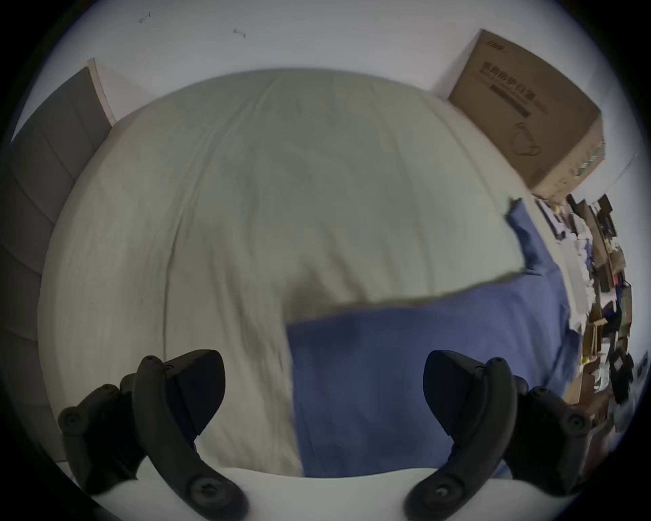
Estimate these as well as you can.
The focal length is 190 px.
Comparing how far the surface at [447, 128] and the surface at [203, 196] are from the camera, the farther is the surface at [447, 128].
When the surface at [417, 282] and the surface at [403, 162] are compared by camera distance, the farther is the surface at [403, 162].
The range from the camera to the surface at [445, 313] is 16 cm.
